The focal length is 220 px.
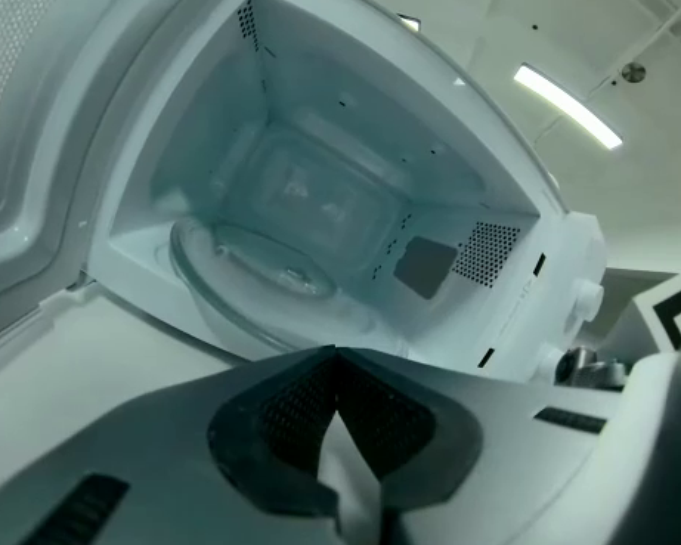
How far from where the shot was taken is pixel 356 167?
1.113 ft

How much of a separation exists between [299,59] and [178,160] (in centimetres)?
12.4

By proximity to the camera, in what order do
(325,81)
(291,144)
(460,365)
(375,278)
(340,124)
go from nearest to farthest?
(325,81) < (460,365) < (340,124) < (291,144) < (375,278)

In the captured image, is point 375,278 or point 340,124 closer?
point 340,124

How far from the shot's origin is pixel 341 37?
8.5 centimetres

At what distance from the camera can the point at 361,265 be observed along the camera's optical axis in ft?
1.336

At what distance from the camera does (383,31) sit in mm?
83

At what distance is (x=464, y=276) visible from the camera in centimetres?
21.8

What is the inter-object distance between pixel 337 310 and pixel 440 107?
19.1cm

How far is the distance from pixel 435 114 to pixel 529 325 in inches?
8.06

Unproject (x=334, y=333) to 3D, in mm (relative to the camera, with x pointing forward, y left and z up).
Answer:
(169, 4, -46)

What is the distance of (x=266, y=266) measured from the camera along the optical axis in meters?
0.219

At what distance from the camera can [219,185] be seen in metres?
0.274

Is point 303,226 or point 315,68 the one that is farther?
point 303,226

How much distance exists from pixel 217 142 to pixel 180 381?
229mm

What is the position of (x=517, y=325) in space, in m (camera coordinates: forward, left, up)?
(0.183, -0.168, -0.056)

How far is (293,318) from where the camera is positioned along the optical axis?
0.153 metres

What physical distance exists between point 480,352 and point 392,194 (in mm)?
283

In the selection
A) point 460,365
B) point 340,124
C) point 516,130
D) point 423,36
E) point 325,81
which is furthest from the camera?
point 340,124

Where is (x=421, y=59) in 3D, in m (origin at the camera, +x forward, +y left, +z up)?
(0.094, -0.051, 0.126)

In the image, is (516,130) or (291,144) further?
(291,144)

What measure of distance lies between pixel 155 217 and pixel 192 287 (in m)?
0.081

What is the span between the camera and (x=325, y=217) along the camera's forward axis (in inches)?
14.42
